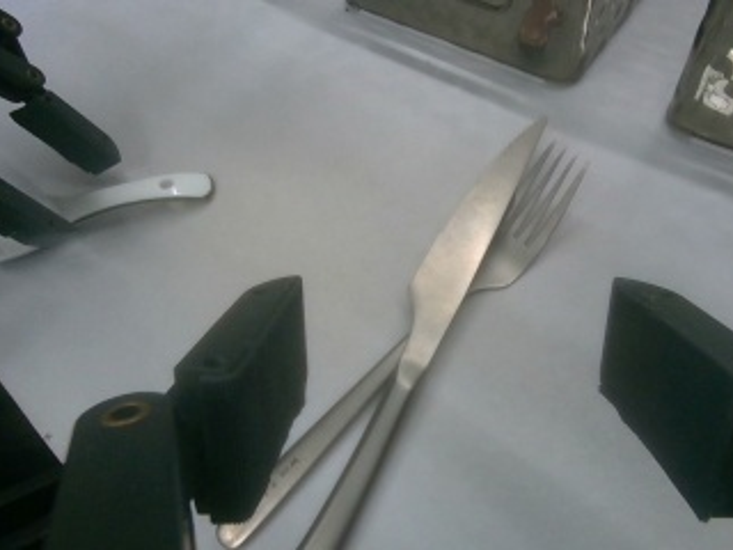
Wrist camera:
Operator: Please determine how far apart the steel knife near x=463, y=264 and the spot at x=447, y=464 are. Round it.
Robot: 3 inches
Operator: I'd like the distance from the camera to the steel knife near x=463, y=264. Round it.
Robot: 8 inches
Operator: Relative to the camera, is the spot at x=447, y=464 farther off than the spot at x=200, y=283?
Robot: No
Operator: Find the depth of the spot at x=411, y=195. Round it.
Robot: 9 inches
